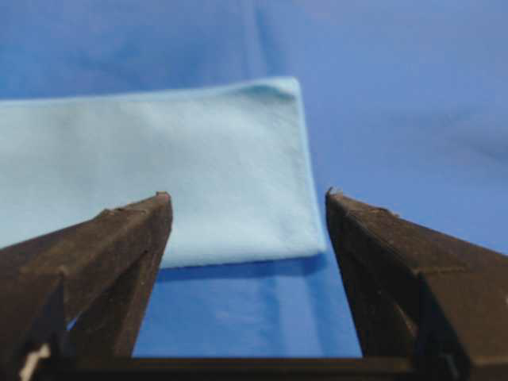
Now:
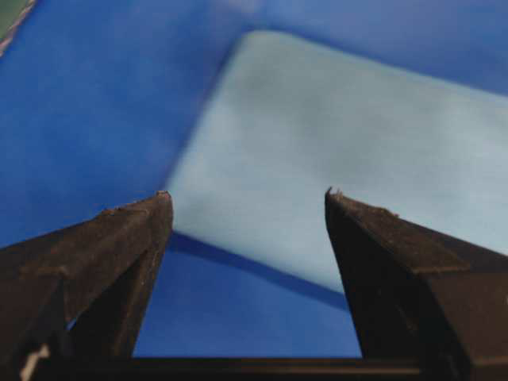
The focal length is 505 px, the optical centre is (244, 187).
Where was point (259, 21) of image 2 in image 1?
out of view
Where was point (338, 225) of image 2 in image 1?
on the gripper
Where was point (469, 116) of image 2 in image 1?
[88, 121]
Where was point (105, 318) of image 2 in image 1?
on the gripper
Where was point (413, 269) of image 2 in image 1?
on the gripper
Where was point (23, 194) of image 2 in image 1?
out of view
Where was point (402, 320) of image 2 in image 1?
on the gripper
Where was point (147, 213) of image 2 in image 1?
on the gripper
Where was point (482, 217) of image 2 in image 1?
[99, 189]
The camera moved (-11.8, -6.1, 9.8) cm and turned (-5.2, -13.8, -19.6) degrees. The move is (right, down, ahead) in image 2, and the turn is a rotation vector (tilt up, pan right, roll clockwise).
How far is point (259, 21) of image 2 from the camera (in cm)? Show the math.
Same point in image 1: out of view, so can't triangulate
Estimated depth ~ 32.2 cm
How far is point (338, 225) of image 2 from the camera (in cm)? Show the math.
Same point in image 1: it moves with the camera, so can't triangulate
Estimated depth ~ 14.9 cm
